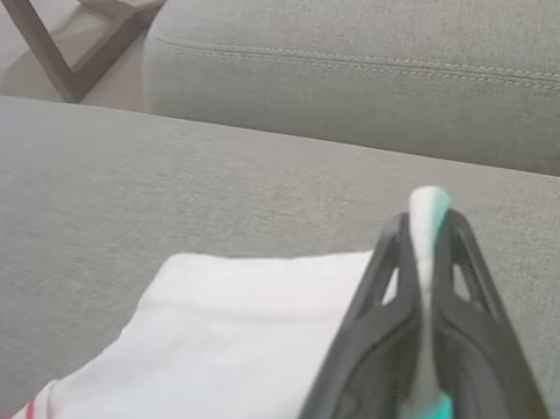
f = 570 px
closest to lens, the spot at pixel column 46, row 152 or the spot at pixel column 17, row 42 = The spot at pixel column 46, row 152.
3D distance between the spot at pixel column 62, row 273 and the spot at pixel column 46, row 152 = 5 in.
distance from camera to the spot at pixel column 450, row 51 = 16 in.
